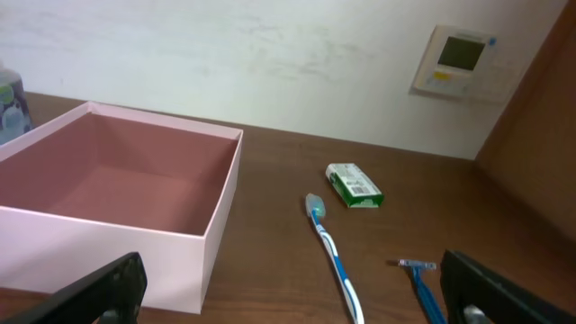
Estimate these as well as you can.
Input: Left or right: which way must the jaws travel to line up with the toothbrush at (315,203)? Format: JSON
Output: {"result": "right"}
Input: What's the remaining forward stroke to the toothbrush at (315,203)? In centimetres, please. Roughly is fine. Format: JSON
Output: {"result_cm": 27}
